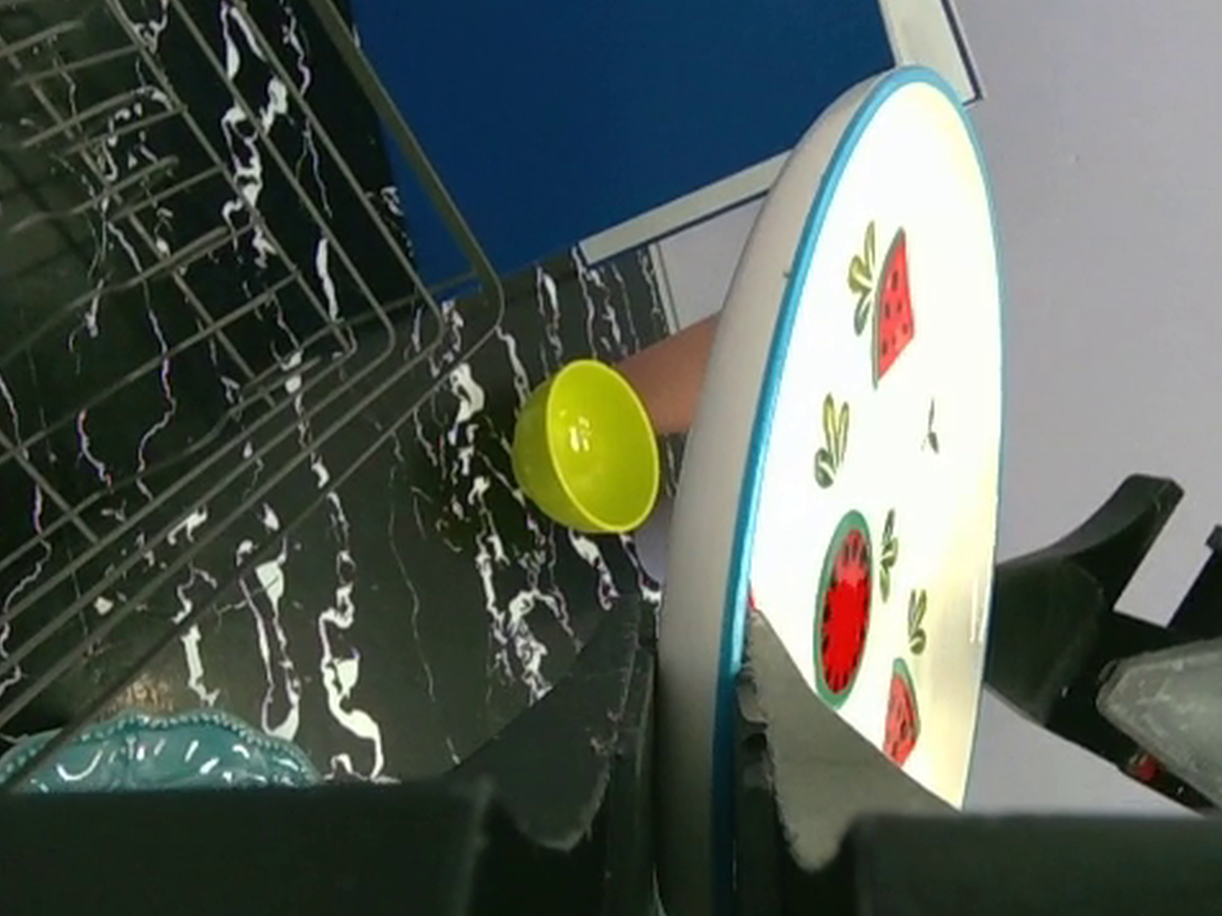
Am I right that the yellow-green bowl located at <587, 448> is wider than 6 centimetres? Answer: Yes
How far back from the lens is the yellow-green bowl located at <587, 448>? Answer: 67.0 centimetres
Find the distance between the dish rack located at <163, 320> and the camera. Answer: 46.7 centimetres
